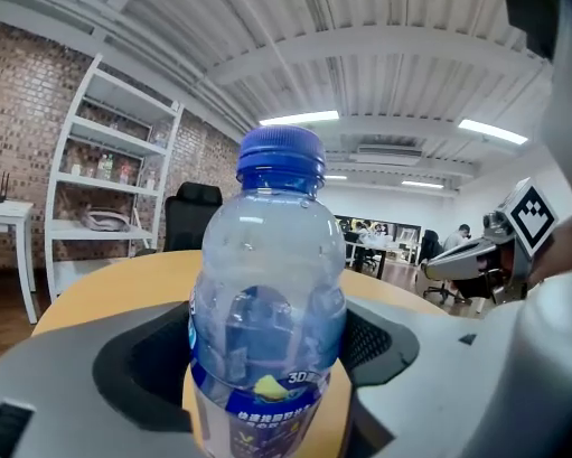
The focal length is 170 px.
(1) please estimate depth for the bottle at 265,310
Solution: about 0.07 m
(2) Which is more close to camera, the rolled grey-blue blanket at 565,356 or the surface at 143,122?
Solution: rolled grey-blue blanket not found
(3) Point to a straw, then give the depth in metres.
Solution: not in the image
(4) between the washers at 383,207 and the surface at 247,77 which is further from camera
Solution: can't see any washers
